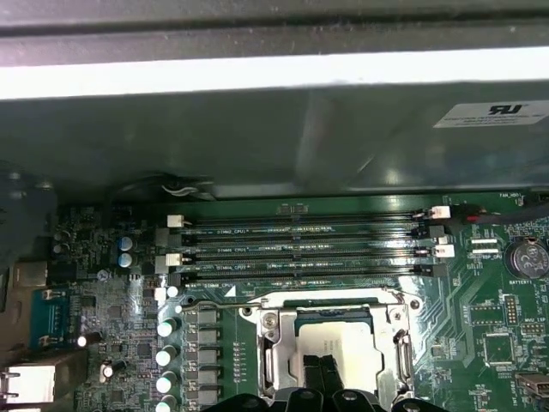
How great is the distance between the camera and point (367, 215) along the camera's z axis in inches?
7.73

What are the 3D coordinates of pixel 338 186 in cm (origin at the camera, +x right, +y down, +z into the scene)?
(3.4, -1.2, 18.0)

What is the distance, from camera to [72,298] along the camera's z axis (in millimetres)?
192

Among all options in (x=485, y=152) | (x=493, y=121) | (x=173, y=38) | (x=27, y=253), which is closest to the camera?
(x=173, y=38)

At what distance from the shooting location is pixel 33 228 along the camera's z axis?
149 mm

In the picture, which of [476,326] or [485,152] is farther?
[476,326]

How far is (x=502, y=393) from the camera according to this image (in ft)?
0.60

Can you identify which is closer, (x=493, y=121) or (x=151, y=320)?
(x=493, y=121)

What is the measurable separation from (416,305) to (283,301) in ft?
0.25

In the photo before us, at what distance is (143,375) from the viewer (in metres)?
0.19

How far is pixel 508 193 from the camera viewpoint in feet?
0.65

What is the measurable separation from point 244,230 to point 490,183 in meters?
0.14

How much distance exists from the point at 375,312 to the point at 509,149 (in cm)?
10.2

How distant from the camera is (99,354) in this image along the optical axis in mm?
188

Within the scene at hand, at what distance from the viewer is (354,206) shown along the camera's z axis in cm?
19.7

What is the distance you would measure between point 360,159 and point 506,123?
0.05 m

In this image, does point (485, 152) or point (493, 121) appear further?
point (485, 152)

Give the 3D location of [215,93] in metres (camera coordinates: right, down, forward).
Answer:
(-0.009, -0.018, 0.052)

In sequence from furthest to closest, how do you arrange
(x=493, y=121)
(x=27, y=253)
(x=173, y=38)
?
(x=27, y=253), (x=493, y=121), (x=173, y=38)

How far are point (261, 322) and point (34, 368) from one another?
11.0 centimetres

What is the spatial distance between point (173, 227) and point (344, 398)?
0.416 ft

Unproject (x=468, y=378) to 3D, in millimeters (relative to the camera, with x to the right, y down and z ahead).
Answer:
(107, 93, 184)

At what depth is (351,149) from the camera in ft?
0.41
